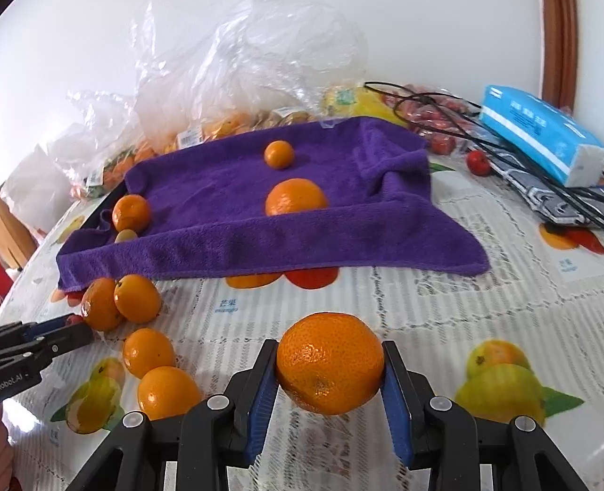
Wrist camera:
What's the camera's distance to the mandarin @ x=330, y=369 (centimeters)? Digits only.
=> 8.7
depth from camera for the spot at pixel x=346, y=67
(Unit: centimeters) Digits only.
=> 29.8
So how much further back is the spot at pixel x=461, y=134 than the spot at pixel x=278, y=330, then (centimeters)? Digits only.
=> 11.5
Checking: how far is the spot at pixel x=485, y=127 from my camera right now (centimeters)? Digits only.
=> 29.0
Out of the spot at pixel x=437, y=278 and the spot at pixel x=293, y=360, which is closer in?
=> spot at pixel x=293, y=360
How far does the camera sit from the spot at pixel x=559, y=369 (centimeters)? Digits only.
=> 9.8
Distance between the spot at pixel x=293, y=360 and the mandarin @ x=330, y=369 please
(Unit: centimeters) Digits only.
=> 1.3
